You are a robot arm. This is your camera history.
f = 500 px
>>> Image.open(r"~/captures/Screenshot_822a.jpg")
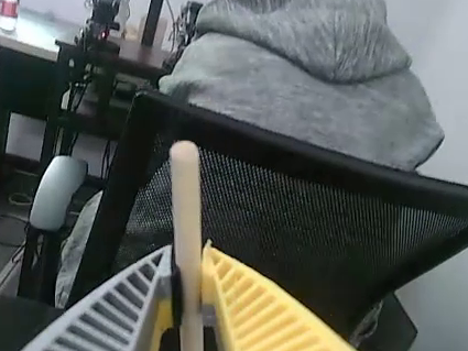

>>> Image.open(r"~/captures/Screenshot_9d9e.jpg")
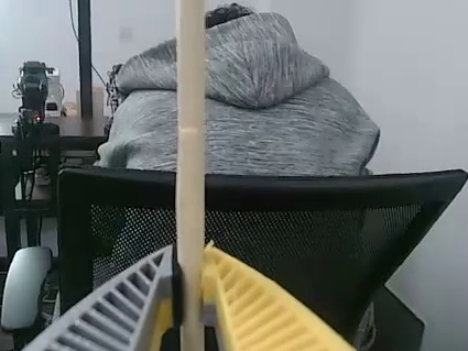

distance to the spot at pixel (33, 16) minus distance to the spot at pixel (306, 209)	123.0 cm
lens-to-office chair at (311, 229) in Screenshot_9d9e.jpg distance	54.0 cm
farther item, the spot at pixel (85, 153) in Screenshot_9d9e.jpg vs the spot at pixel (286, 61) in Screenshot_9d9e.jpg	the spot at pixel (85, 153) in Screenshot_9d9e.jpg
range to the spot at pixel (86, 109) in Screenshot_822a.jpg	114.8 cm
